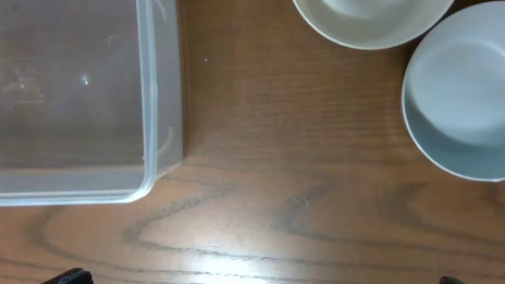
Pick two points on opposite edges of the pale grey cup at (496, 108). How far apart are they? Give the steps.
True size ≈ 12.1 cm
Opposite edges: (496, 1), (496, 180)
Size in the image = 180 - 1 = 179 px
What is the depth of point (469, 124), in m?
0.282
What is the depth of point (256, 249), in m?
0.315
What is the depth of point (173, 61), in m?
0.291
